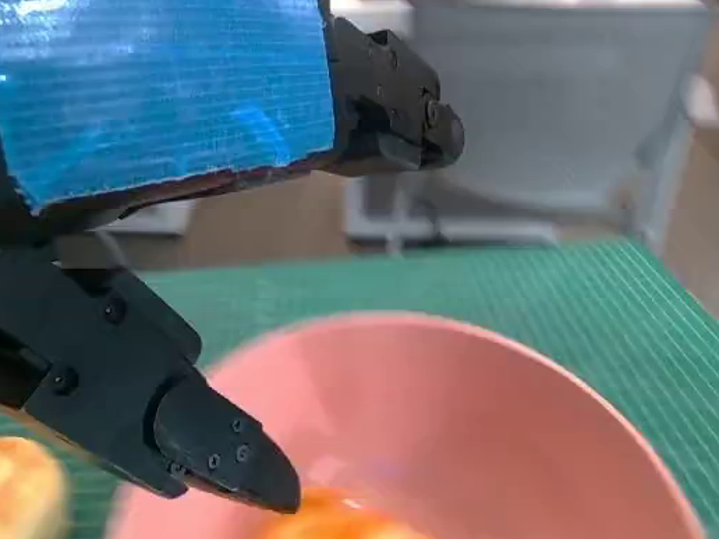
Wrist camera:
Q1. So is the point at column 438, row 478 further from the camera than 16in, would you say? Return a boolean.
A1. False

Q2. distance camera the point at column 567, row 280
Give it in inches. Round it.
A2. 18in.

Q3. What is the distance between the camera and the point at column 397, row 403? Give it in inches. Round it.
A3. 11in.

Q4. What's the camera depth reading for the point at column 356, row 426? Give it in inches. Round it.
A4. 11in.

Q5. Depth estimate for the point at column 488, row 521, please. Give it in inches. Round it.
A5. 10in.

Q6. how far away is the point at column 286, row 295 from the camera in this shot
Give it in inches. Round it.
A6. 17in.

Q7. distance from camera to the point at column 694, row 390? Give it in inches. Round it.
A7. 14in.

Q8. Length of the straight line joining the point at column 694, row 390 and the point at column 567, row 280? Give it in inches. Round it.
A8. 5in.

